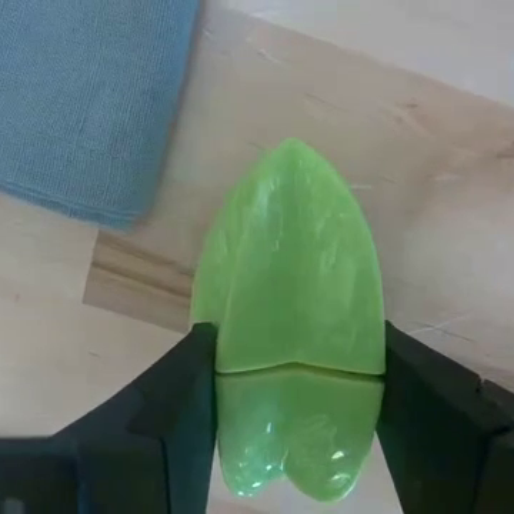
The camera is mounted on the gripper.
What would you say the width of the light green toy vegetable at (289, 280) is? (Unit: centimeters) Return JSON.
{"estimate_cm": 4.3}
